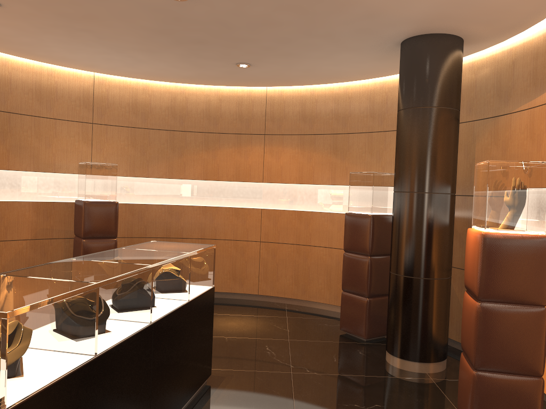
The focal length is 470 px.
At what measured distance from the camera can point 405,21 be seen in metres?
4.28

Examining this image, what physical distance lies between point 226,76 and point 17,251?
367 centimetres

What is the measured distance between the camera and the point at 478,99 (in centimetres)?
518

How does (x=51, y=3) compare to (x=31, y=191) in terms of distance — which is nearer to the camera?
(x=51, y=3)

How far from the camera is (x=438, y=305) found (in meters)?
4.64

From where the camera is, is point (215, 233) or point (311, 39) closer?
point (311, 39)

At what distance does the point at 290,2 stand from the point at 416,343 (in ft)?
11.1

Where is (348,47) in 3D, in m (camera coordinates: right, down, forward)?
(0.82, -1.70, 5.11)

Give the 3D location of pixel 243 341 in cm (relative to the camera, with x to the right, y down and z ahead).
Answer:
(-33, 156, 539)

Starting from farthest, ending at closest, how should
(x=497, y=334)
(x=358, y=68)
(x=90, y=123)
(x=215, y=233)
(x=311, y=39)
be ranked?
(x=215, y=233), (x=90, y=123), (x=358, y=68), (x=311, y=39), (x=497, y=334)

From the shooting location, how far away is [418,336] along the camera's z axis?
4636 millimetres

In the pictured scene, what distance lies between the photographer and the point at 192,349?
12.2ft

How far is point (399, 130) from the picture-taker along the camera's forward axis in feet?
15.8

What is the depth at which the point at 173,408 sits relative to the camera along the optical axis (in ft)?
11.1

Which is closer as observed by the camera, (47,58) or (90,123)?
(47,58)

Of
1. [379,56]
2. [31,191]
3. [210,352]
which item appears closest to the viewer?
[210,352]

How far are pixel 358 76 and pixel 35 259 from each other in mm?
5025

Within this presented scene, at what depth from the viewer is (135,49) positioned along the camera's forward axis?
5.53 metres

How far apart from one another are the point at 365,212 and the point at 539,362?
2681 millimetres

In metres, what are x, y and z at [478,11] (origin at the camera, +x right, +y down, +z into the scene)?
(1.73, -1.63, 3.99)

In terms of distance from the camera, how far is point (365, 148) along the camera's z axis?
6595mm

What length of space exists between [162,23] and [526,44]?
3502 millimetres

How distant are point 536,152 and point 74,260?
397 centimetres
